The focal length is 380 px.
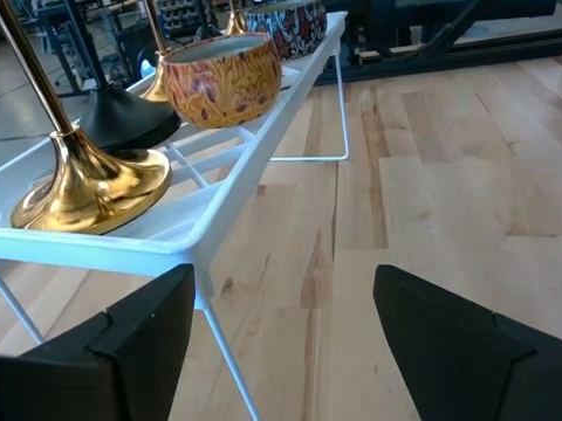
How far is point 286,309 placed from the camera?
0.917 feet

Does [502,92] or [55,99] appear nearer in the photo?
[55,99]

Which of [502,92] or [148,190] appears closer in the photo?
[148,190]

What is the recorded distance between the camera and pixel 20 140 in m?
2.867

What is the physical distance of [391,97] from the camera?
0.584 m

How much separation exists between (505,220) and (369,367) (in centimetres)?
18.2

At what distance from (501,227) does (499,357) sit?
29.3cm

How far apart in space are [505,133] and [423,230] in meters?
0.201

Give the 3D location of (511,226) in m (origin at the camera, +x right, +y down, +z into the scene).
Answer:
(0.184, 0.013, 0.318)

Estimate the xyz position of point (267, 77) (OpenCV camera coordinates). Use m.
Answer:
(-0.007, -0.066, 0.188)

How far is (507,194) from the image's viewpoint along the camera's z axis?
0.352m

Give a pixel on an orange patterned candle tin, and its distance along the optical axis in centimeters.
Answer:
[219, 76], 17.6 centimeters

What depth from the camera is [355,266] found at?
30.5cm

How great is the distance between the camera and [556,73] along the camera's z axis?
1.843ft

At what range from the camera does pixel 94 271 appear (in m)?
0.345

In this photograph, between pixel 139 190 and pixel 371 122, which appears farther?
pixel 371 122

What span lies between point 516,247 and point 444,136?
7.78 inches

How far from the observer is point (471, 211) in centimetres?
34.1
